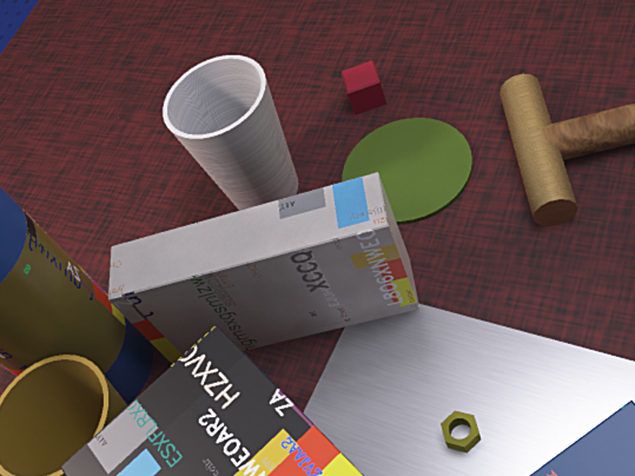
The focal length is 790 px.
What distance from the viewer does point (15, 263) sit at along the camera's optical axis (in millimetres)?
412

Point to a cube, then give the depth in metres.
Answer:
[363, 87], 0.591 metres

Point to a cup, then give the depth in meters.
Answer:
[50,421], 0.474 meters

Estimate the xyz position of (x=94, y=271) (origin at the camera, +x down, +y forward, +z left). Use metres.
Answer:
(0.026, 0.600, 0.171)

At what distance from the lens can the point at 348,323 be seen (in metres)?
0.503

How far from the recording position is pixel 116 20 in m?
0.780

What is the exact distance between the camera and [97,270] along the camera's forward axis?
60.0 cm

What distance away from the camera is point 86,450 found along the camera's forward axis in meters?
0.395

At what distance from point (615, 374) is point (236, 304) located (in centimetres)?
22.0

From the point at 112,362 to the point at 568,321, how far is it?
0.919 ft

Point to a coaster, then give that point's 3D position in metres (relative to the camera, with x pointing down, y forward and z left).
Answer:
(415,165), at (-0.051, 0.561, -0.068)

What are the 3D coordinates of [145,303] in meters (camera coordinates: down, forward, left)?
(0.039, 0.463, 0.102)

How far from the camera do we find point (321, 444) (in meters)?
0.360

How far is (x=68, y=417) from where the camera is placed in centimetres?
48.3

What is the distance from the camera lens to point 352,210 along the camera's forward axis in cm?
43.9
